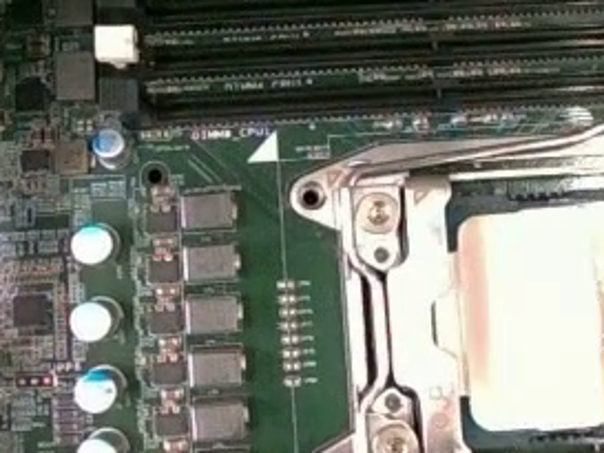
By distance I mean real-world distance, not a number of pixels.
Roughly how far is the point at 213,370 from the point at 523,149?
0.077m

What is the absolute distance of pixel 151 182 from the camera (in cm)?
18.1

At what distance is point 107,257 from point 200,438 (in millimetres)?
40

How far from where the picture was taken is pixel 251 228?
18.1cm

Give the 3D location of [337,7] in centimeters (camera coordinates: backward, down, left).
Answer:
(-18.2, -4.6, -0.7)

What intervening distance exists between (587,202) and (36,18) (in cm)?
12.0

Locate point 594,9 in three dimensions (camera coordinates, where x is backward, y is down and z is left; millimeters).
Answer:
(-185, -46, -62)

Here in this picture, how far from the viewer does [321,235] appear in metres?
0.181

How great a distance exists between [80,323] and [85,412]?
1.9cm

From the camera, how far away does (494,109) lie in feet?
0.602

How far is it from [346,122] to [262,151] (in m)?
0.019

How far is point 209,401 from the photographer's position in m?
0.173

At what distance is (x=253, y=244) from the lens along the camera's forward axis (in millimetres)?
181

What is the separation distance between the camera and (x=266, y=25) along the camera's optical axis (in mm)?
182

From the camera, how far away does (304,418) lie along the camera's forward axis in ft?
0.586

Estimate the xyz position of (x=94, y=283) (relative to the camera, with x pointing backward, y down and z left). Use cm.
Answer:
(-17.8, 1.2, 4.2)

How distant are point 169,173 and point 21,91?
35 mm

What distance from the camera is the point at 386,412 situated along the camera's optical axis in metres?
0.177
